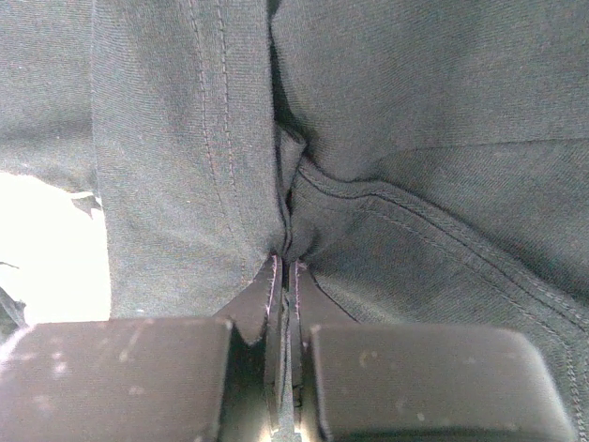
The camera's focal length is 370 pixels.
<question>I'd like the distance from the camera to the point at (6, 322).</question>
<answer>I'd say 30.6 cm.</answer>
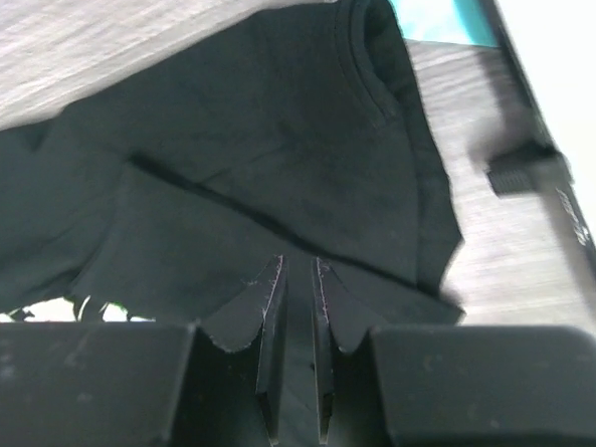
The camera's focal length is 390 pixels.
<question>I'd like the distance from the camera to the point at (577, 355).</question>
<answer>I'd say 3.3 cm.</answer>
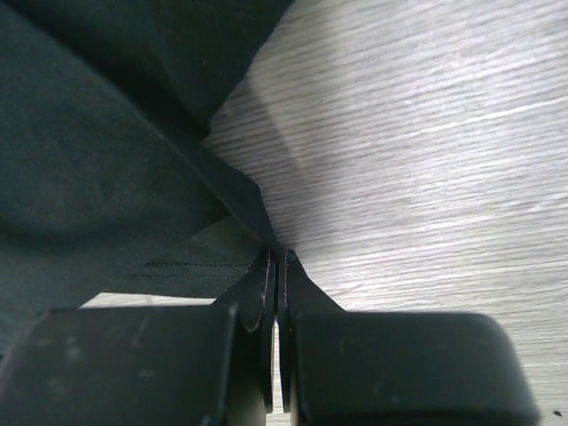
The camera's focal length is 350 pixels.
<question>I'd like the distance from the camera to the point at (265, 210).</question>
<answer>I'd say 13.8 cm.</answer>
